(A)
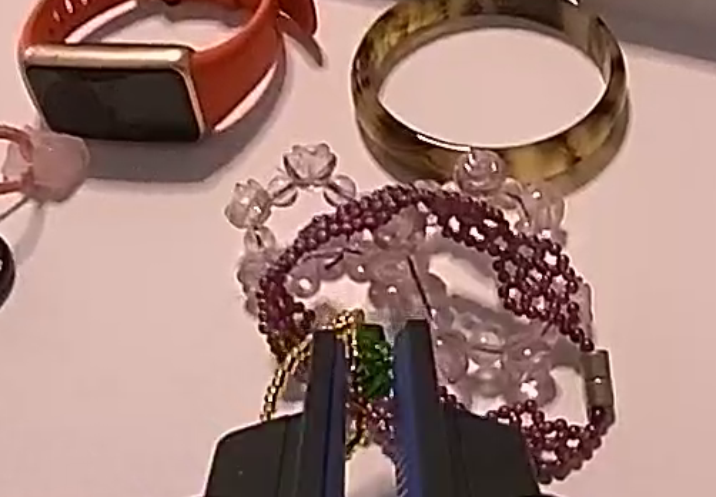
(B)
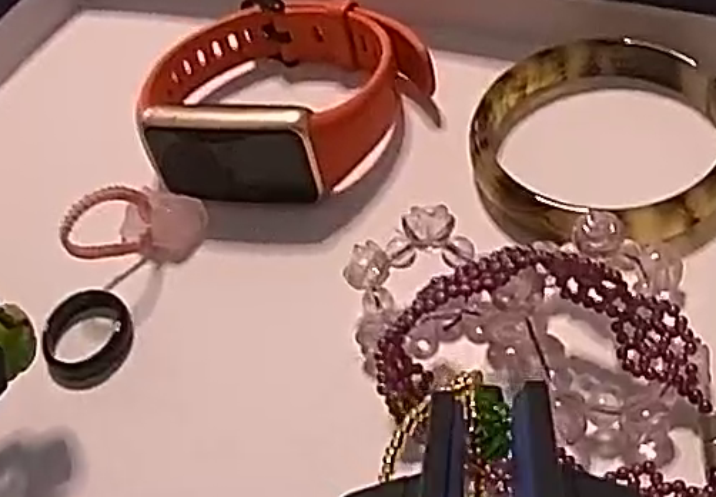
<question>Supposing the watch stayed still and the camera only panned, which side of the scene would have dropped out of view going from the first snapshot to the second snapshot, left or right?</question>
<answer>Right.</answer>
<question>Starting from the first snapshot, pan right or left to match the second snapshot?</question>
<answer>Left.</answer>
